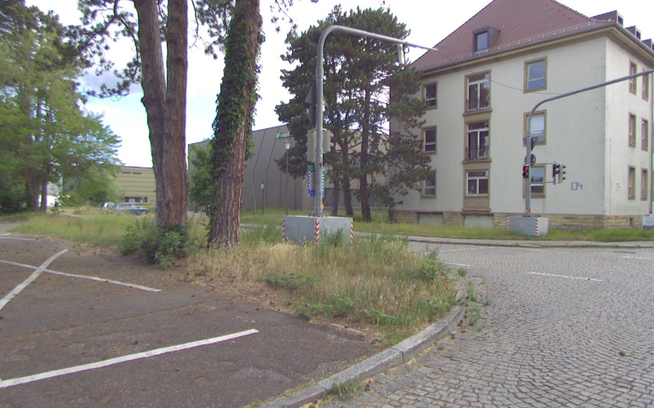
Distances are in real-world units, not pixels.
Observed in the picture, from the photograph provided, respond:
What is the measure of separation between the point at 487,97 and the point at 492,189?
8.40 meters

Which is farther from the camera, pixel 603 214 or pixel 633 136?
pixel 633 136

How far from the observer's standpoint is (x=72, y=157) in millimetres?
35470

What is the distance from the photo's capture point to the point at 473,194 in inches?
1395

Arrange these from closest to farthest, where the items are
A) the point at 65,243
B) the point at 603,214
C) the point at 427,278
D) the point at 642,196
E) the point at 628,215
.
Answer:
the point at 427,278
the point at 65,243
the point at 603,214
the point at 628,215
the point at 642,196

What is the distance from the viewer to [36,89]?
1309 inches

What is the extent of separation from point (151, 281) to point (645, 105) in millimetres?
37740

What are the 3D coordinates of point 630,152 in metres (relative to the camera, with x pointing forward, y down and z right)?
(31.89, -3.24, 19.87)

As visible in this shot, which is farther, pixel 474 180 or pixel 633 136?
pixel 474 180

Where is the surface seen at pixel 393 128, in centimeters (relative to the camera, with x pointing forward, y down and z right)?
(4095, -628, 574)

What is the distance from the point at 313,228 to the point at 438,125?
91.0 ft

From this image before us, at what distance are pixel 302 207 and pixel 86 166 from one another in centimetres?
2209

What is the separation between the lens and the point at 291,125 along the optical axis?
35.4 metres

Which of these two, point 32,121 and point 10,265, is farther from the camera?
point 32,121

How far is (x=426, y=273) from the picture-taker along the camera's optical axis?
8.02m

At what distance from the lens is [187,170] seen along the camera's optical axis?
10.7 metres

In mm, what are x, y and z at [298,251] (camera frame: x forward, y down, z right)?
(10879, 1063, -676)

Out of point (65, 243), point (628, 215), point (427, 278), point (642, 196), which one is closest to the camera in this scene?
point (427, 278)

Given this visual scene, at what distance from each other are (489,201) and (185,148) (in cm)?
2831

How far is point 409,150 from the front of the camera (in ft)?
109

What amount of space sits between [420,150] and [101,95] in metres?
28.2

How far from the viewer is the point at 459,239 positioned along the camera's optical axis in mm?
21594

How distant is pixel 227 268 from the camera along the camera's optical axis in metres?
8.46
